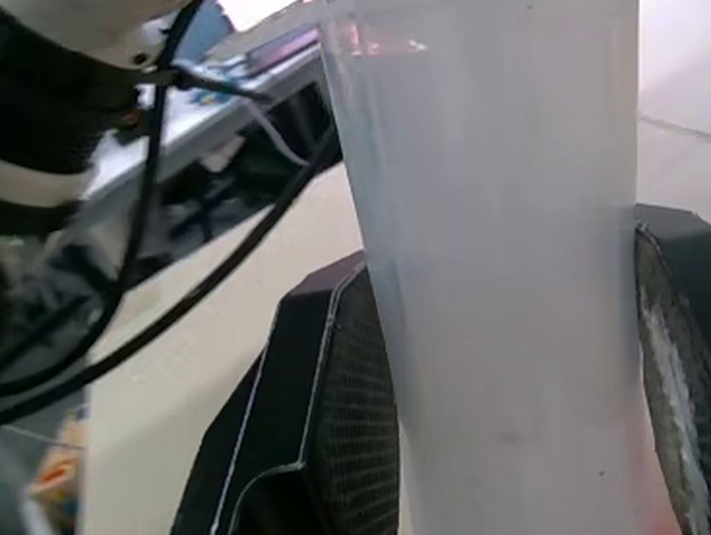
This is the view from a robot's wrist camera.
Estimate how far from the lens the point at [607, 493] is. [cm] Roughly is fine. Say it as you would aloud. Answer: Ten centimetres.
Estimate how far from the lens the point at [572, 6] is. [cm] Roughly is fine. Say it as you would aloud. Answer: Eight centimetres.
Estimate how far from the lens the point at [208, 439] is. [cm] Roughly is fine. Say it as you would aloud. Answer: Seven centimetres.
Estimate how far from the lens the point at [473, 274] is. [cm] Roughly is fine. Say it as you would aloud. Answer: Nine centimetres.
